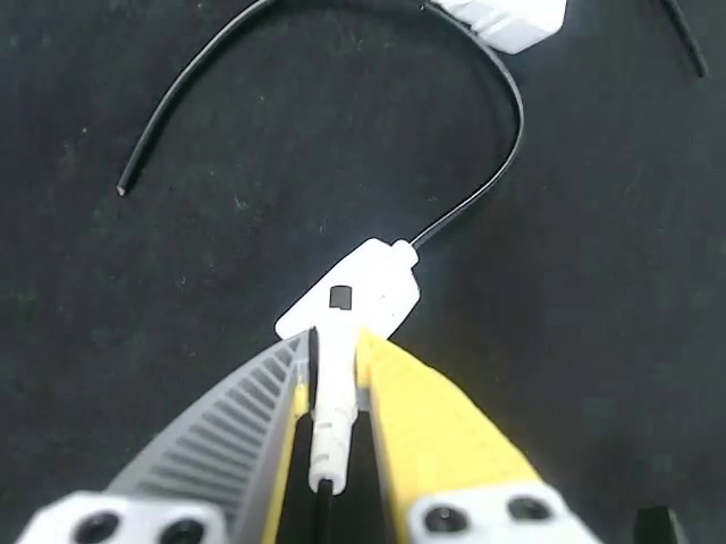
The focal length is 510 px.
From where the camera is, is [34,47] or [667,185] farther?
[667,185]

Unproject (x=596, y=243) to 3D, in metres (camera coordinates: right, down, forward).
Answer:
(0.120, -0.011, 0.252)

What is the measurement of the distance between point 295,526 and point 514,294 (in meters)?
0.135

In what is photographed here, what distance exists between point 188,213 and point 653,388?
0.258 m

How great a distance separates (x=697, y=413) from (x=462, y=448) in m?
0.284

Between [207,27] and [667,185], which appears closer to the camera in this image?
[207,27]

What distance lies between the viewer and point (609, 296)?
0.853 feet

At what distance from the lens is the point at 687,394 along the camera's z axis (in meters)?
0.294

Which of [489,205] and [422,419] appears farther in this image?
[489,205]

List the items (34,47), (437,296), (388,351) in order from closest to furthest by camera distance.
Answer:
(388,351) → (34,47) → (437,296)

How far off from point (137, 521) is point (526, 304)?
0.204 metres

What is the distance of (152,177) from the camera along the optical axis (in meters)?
0.170

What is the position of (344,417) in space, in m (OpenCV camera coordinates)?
(-0.002, 0.037, 0.126)

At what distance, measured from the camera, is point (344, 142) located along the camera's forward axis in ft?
0.639

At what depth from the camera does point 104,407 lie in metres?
0.172

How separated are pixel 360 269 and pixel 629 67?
0.178 m

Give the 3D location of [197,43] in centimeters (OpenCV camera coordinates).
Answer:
(-5.1, -7.4, 17.1)

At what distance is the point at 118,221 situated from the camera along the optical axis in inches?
6.60

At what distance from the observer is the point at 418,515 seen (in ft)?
0.240

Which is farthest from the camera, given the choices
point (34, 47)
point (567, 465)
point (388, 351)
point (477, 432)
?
point (567, 465)

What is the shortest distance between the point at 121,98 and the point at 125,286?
0.198 ft

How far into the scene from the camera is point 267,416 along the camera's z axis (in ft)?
0.320

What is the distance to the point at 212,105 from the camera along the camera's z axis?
0.175 meters
